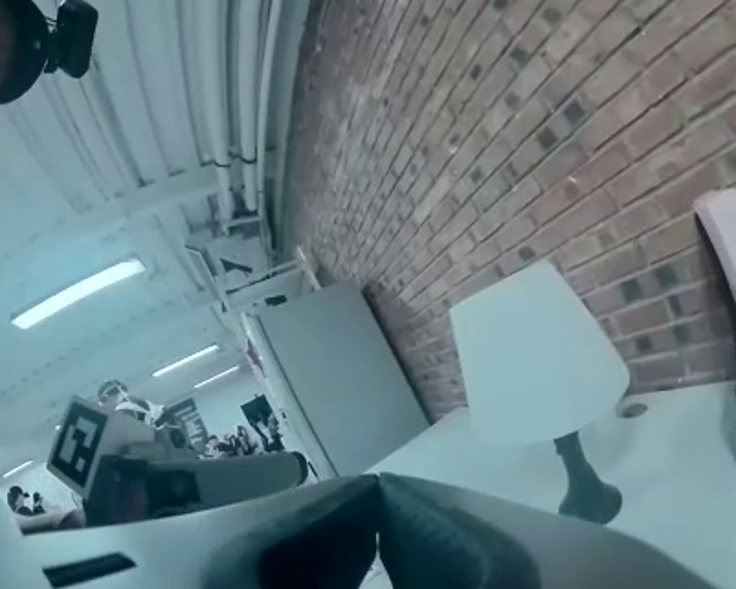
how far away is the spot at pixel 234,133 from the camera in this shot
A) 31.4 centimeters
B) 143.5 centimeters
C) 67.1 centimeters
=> B
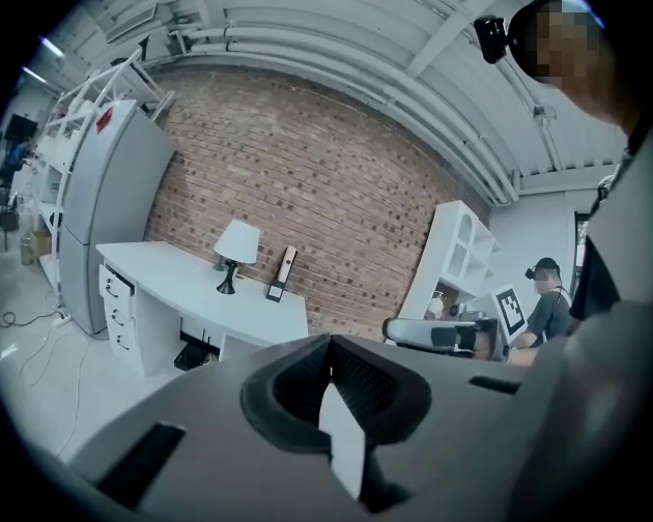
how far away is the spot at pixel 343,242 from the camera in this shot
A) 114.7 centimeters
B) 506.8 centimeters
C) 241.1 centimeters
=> A
